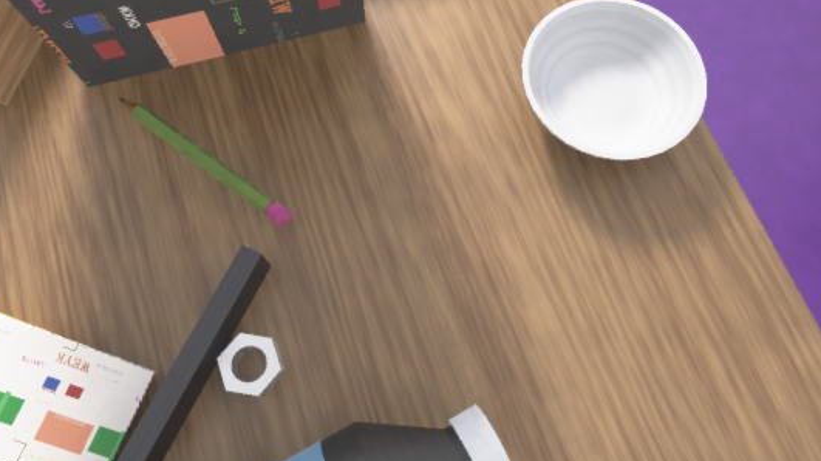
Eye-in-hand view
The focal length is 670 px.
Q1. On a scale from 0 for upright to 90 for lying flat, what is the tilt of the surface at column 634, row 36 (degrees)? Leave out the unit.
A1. 41

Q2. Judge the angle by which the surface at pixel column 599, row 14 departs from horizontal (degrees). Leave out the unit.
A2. 62

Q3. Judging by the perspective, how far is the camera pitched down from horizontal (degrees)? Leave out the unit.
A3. 74

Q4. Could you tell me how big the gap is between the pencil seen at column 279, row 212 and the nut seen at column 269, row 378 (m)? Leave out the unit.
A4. 0.06

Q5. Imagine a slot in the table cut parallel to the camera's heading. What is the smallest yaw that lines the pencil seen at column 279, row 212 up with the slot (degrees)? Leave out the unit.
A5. 56

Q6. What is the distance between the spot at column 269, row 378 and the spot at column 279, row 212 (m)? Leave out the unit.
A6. 0.08

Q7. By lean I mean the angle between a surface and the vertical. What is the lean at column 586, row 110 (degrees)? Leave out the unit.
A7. 90

